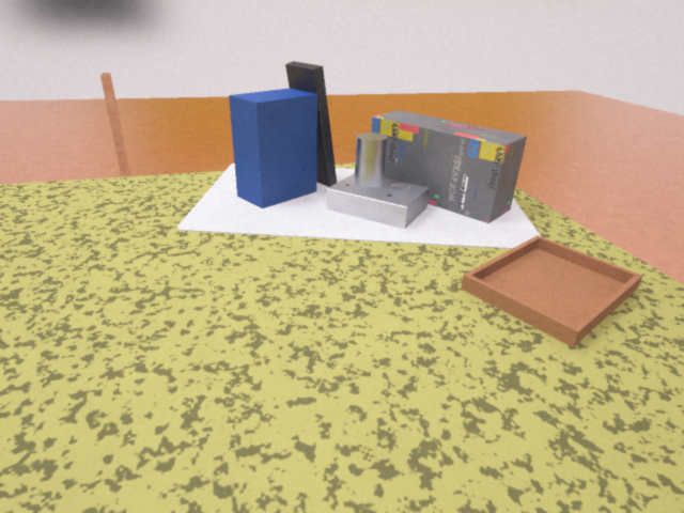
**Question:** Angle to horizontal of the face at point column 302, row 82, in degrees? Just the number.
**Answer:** 79

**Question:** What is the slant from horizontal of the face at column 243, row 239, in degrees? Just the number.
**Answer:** 1

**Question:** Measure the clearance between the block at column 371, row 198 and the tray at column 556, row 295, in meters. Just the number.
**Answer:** 0.120

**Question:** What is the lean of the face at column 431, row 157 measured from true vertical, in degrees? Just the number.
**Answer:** 0

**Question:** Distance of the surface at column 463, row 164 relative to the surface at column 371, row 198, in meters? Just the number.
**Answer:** 0.121

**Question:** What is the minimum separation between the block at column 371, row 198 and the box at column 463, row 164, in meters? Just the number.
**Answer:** 0.012

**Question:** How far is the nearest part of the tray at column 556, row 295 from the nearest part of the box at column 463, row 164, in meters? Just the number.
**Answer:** 0.068

